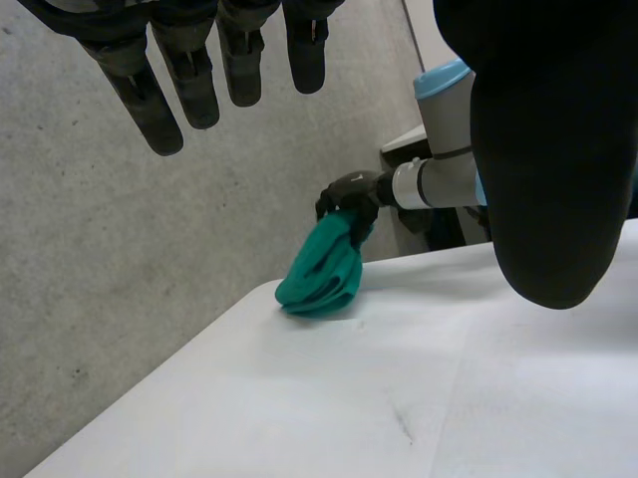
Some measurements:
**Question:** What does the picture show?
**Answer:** A robot arm with a dark hand holds a folded teal cloth over a white table, with another dark robotic hand close to the camera.

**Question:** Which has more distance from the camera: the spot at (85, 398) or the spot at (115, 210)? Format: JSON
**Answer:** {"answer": "spot at (115, 210)"}

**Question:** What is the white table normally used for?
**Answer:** Putting things on

